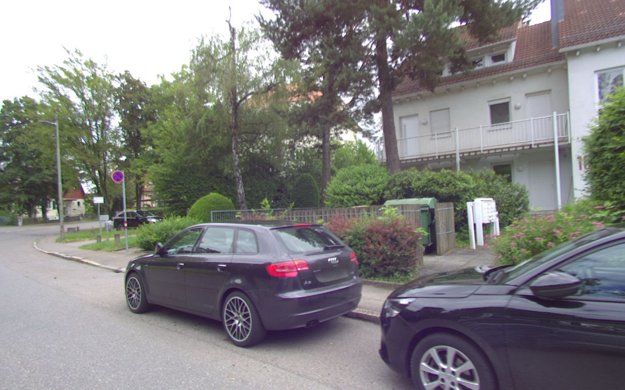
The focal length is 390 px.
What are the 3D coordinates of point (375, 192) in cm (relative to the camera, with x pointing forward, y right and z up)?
(1259, 200, 8)

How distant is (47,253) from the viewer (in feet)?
53.8

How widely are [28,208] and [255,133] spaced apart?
154 ft

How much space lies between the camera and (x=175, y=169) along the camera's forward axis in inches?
737

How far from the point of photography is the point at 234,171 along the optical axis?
2013cm

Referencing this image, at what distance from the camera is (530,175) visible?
672 inches

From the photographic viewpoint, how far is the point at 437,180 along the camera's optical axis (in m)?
11.4

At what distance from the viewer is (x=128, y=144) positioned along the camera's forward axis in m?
40.3

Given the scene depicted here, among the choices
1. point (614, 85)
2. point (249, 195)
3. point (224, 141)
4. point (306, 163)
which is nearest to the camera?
point (614, 85)

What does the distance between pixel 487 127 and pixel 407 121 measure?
12.5 ft

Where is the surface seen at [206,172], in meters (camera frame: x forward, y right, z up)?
(20.48, -5.52, 1.14)

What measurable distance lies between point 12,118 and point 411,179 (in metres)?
57.6

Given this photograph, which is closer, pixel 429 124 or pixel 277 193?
pixel 429 124

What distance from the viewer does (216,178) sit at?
2084 cm

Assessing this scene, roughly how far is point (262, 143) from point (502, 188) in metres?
15.2

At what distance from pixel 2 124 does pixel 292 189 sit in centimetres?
4603

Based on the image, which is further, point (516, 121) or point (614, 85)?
point (516, 121)

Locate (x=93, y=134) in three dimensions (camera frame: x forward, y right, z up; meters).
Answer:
(36.62, -20.45, 5.46)

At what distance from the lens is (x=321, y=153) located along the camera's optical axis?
2890 cm

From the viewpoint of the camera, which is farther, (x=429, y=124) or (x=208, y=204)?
(x=429, y=124)

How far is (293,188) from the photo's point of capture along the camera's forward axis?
27681 millimetres

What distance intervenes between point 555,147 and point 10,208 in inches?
2521

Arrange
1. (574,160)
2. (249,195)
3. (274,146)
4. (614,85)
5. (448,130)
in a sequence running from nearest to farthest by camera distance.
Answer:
1. (614,85)
2. (574,160)
3. (448,130)
4. (249,195)
5. (274,146)
